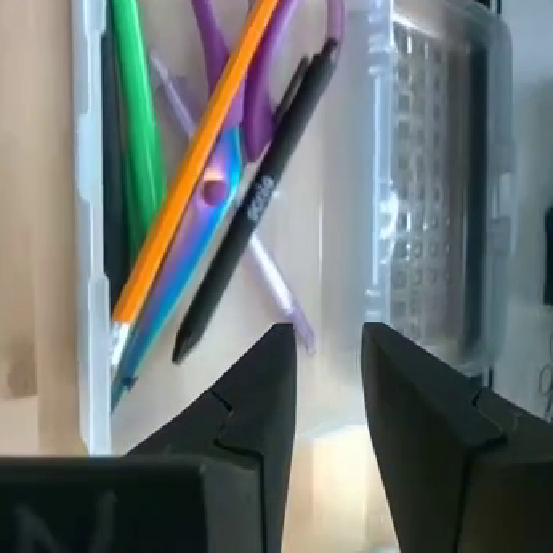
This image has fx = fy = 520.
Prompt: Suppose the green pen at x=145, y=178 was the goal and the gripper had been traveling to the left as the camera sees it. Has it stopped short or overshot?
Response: Stopped short

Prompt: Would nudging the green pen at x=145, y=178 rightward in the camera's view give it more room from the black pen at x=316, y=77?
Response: No

